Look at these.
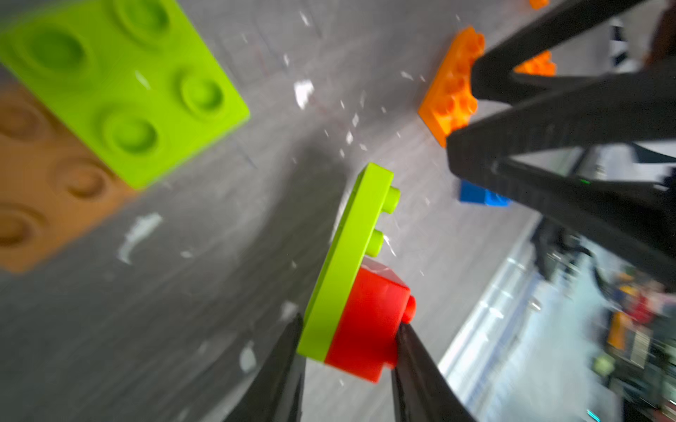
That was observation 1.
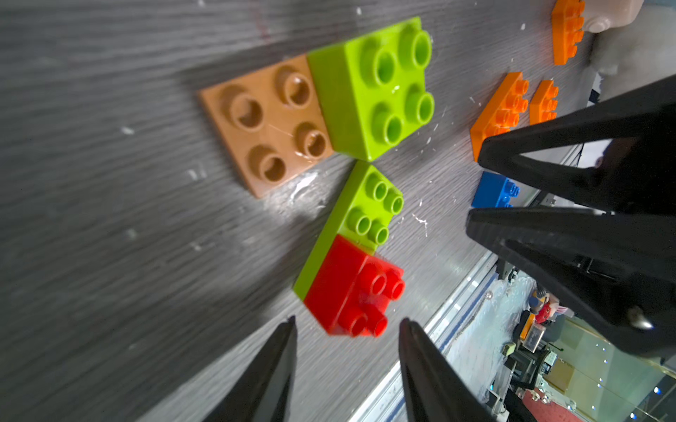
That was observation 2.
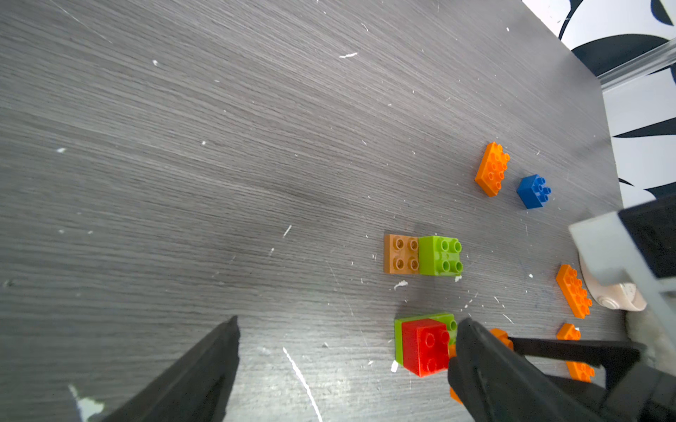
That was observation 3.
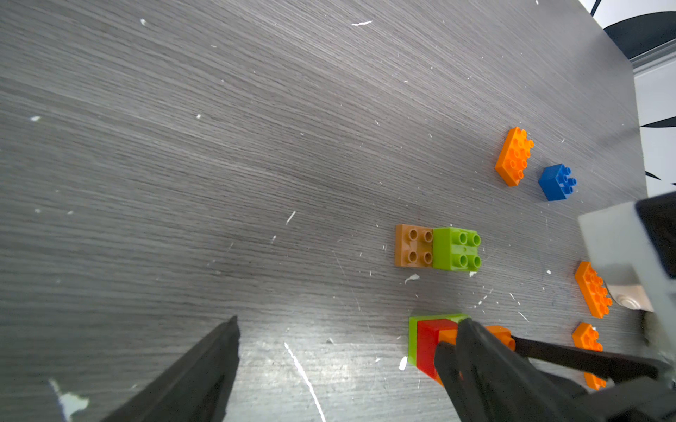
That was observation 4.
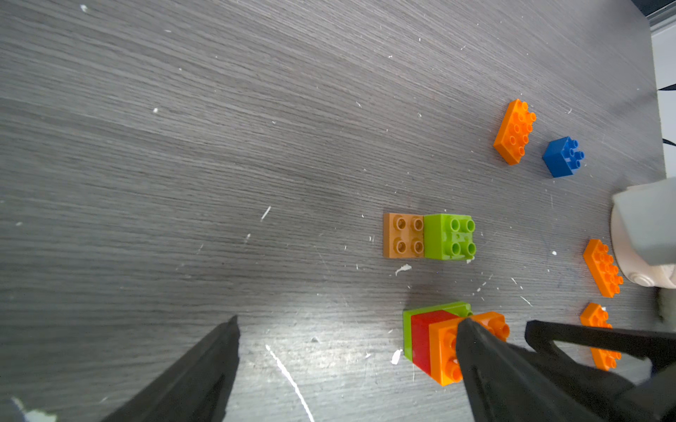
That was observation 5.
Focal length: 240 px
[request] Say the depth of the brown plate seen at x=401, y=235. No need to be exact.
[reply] ~0.18 m
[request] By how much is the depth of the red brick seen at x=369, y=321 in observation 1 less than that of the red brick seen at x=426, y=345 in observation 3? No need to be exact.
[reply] 0.11 m
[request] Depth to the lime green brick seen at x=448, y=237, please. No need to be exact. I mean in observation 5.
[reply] ~0.17 m
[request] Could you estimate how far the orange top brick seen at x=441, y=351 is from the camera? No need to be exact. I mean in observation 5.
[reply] ~0.15 m
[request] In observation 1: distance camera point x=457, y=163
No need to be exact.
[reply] ~0.08 m
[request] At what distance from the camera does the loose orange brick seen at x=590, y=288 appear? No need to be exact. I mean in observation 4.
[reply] ~0.31 m
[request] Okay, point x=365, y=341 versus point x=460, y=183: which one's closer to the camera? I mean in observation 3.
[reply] point x=365, y=341
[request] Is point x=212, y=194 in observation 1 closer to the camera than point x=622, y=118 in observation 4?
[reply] yep
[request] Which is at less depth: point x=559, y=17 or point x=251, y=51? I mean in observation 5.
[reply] point x=251, y=51
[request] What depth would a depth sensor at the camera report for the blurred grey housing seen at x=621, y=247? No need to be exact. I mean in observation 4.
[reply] ~0.10 m
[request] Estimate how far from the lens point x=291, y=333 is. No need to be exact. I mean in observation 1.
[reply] ~0.08 m
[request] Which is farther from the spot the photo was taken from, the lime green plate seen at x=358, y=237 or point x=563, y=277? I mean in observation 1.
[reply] point x=563, y=277
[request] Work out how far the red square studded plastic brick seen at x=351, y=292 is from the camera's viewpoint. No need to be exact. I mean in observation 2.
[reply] ~0.09 m
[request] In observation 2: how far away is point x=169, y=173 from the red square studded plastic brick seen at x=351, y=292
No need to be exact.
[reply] ~0.07 m
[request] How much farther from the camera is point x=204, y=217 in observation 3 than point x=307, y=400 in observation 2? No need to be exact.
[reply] 0.02 m
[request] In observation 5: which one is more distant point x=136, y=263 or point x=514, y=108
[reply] point x=514, y=108
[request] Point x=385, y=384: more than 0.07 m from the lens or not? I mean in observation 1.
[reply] yep
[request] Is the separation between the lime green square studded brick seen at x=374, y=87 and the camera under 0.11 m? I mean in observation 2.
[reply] yep
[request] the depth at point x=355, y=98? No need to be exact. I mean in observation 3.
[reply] ~0.23 m
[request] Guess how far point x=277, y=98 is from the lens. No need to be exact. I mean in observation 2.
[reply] ~0.07 m
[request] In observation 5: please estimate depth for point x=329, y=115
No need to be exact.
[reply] ~0.18 m
